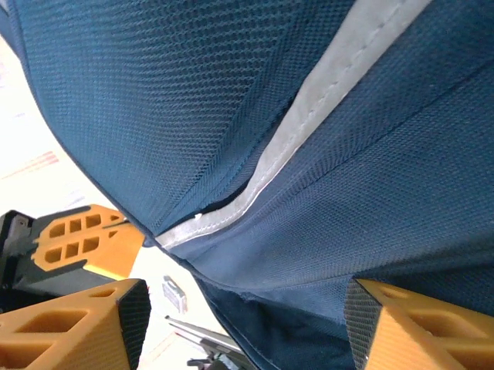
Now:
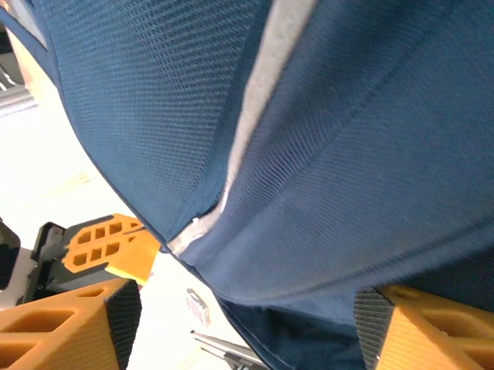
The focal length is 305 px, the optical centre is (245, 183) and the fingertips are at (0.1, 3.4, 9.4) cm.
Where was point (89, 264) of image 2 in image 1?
[64, 261]
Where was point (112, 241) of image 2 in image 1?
[90, 236]
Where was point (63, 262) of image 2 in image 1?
[33, 258]
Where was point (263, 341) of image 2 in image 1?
[253, 341]
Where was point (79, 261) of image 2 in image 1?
[52, 258]
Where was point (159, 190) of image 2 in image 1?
[148, 182]
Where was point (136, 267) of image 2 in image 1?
[117, 265]
